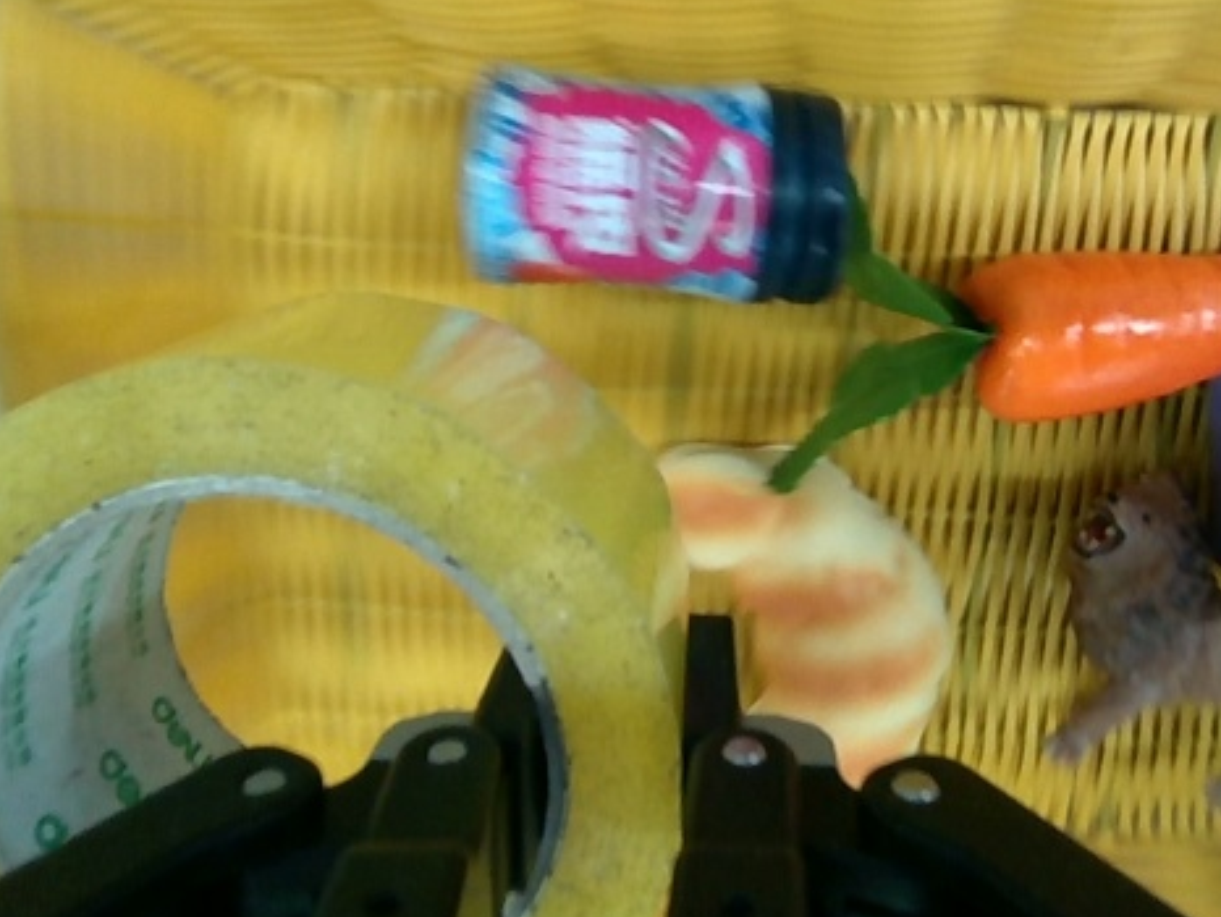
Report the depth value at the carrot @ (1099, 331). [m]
about 0.229 metres
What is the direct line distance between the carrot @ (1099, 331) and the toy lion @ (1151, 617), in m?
about 0.081 metres
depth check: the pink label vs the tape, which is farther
the pink label
